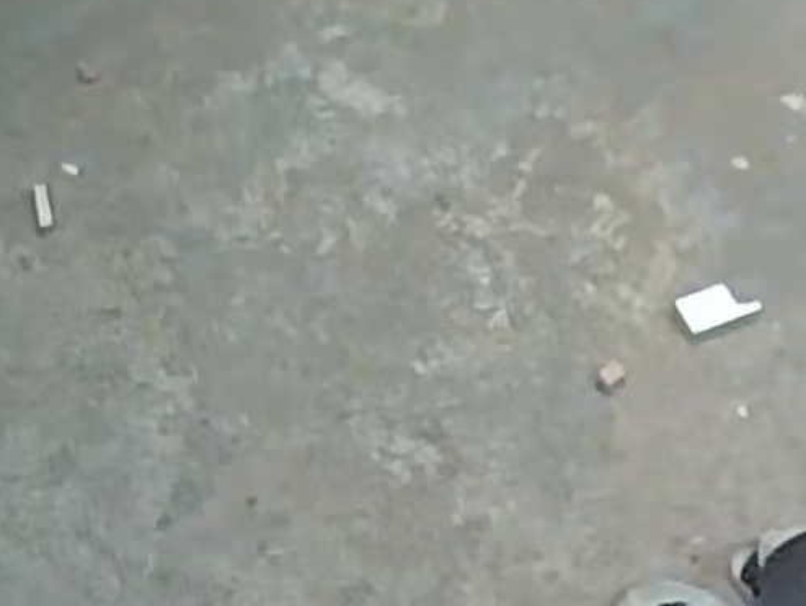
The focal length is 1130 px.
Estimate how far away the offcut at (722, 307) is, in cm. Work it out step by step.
Edges: (685, 329), (758, 300)
True size ≈ 9.9 cm
Size in the image = √((758 - 685)² + (329 - 300)²) = 79 px
Distance = focal length · true size / size in the image = 1130 · 9.9 / 79 = 141.6 cm
